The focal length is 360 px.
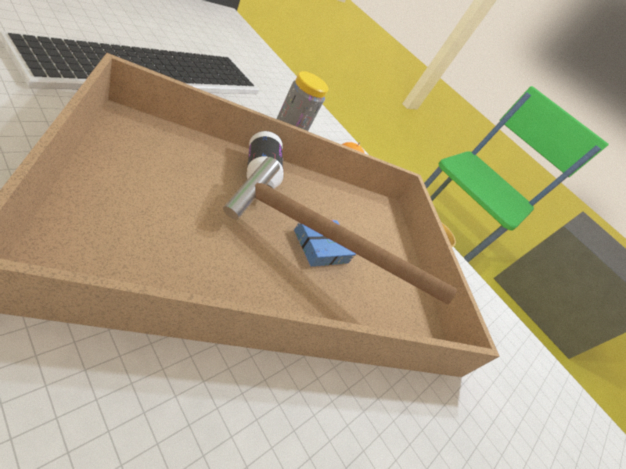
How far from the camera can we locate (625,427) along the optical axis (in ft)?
5.736

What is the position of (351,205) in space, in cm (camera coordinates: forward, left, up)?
(70.9, -7.5, 5.6)

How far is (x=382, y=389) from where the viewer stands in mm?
470

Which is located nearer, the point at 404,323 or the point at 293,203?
the point at 293,203

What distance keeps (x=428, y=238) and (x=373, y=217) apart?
0.364ft

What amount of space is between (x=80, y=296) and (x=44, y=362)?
6.8 cm

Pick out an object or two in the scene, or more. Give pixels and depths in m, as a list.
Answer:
- keyboard (83, 56): 0.613 m
- jar (303, 101): 0.640 m
- box (321, 248): 0.552 m
- hammer (331, 230): 0.507 m

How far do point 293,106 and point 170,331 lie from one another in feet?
1.447

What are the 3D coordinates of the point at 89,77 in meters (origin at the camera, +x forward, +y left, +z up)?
(0.494, 0.303, 0.213)

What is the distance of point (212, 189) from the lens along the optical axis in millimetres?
565

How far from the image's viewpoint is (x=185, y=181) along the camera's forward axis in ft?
1.806

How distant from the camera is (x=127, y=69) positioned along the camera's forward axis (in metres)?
0.560

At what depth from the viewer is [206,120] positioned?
63.2 centimetres

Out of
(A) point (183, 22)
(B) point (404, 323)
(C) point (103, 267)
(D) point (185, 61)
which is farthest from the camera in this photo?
(A) point (183, 22)

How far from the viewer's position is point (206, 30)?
0.945 meters

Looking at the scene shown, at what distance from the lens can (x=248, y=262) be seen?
1.652 ft

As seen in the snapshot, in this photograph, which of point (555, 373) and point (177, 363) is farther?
point (555, 373)

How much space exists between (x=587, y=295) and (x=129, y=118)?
2093 mm
